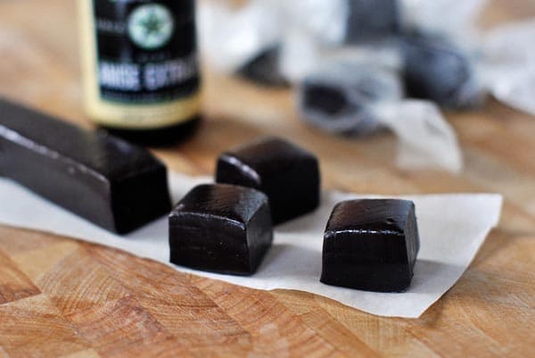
### What's the black licorice candy cube @ (221, 229)'s width, in m?
0.023 metres

### i need the depth for the black licorice candy cube @ (221, 229)
Measure in m.
0.320 metres

